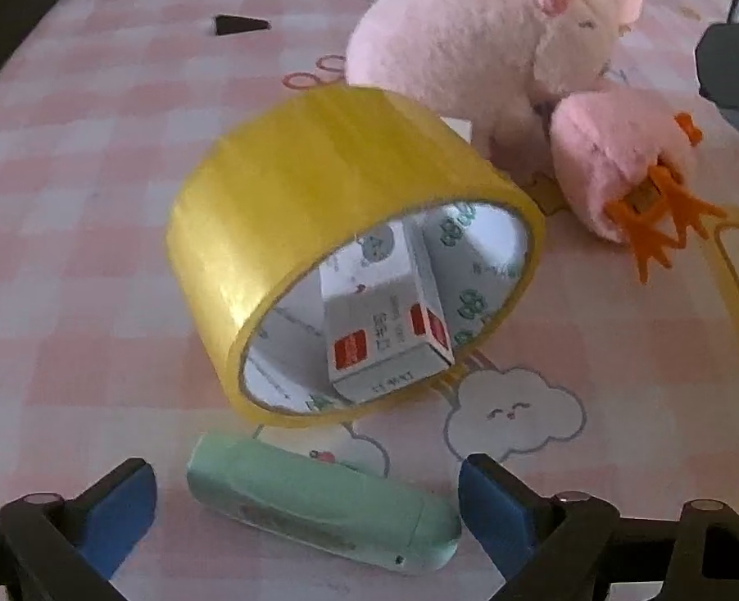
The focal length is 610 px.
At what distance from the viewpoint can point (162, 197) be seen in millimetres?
234

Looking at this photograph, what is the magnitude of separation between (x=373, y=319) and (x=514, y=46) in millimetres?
108

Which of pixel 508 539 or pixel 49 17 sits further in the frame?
pixel 49 17

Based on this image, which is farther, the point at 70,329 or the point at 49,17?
the point at 49,17

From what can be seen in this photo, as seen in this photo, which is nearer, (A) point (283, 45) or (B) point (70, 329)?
(B) point (70, 329)

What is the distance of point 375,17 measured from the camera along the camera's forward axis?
0.212m

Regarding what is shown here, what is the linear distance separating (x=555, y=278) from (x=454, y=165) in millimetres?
101

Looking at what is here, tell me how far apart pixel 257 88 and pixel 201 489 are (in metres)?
0.208

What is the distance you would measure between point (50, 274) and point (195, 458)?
113mm

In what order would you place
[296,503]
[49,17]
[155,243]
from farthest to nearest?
[49,17], [155,243], [296,503]

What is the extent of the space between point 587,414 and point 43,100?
0.298 metres

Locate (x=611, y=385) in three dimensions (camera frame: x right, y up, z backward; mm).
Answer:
(79, -27, -187)

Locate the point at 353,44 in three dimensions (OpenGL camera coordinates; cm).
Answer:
(-0.5, 9.6, -21.8)

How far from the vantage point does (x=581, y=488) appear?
16.5cm

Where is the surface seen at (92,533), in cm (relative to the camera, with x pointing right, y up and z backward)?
(-4.9, -4.2, -9.7)

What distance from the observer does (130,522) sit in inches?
4.41

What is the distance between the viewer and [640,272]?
0.205 metres

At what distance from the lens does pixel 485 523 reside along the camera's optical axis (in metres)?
0.125

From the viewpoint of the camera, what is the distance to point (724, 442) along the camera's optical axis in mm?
175

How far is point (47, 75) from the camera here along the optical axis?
30.0 cm

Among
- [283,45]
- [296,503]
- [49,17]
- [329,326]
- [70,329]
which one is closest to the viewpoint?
[296,503]

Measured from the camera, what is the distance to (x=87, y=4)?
1.187 feet

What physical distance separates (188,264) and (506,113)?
0.131m
